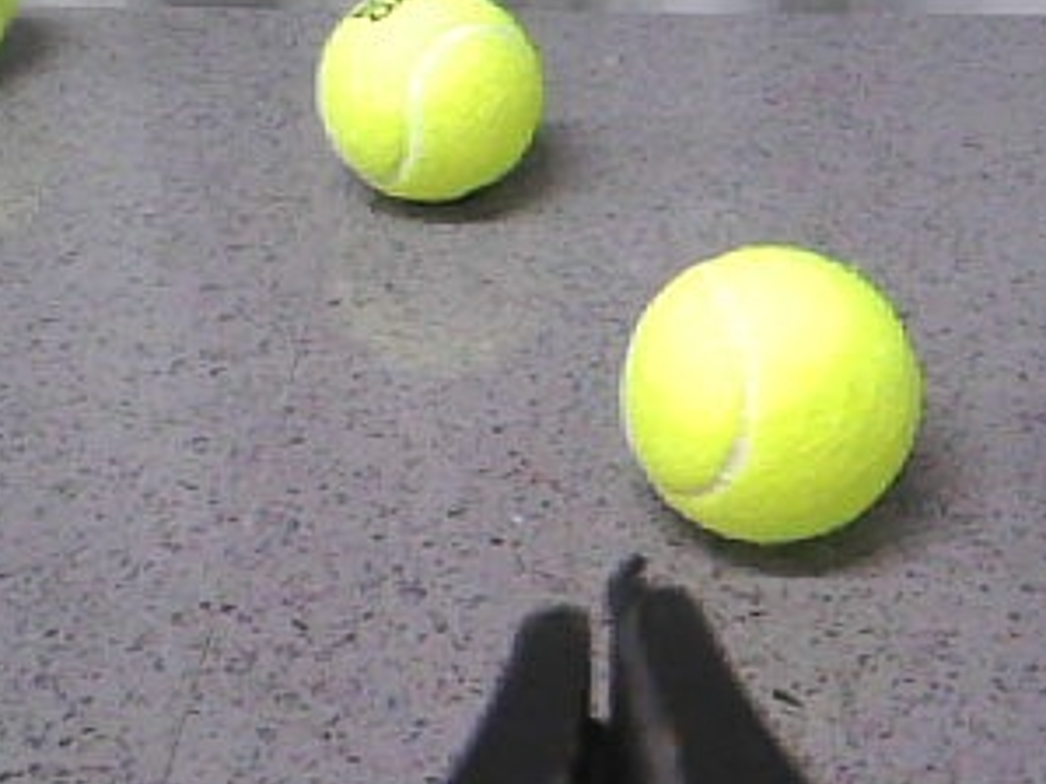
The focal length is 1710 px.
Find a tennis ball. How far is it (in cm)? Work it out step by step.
Position in the image: (774, 386)
Edge pixels: (705, 264), (837, 527)
Span in the image = sqrt((837 - 705)^2 + (527 - 264)^2) = 294 px
Real span ≈ 6.5 cm
Distance = focal length * real span / span in the image = 1710 * 6.5 / 294 = 37.8 cm
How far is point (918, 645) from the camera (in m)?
0.367
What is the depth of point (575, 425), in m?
0.437
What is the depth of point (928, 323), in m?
0.481
